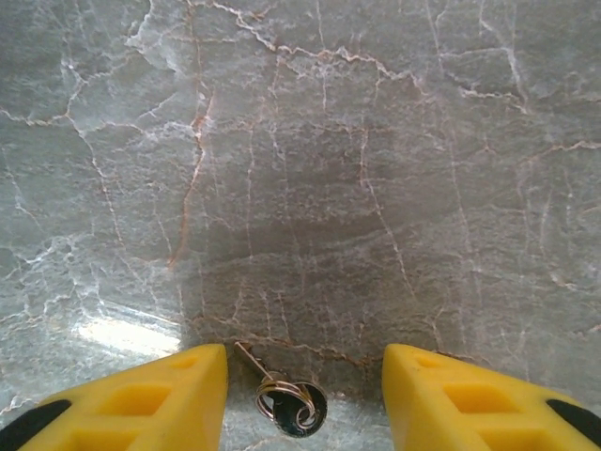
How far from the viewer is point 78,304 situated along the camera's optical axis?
0.095 metres

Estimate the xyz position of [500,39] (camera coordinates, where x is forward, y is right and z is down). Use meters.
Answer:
(0.079, 0.043, -0.040)

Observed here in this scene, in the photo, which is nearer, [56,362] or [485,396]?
[485,396]

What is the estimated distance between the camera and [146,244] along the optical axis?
91mm

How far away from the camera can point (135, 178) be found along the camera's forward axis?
3.50 inches

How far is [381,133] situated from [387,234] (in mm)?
23

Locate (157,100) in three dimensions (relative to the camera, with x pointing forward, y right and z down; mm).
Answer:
(86, -34, -29)

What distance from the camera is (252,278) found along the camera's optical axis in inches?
3.59

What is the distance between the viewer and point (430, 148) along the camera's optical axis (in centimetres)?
8.4

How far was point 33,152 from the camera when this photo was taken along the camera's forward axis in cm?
8.9

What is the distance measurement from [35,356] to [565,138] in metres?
0.144

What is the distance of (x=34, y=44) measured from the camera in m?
0.085

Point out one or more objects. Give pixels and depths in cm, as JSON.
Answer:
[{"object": "small ringed metal key", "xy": [289, 406], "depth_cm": 9.3}]

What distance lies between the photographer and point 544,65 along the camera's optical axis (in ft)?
0.261

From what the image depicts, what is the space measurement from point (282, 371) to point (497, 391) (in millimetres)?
50

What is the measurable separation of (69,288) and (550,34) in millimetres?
129
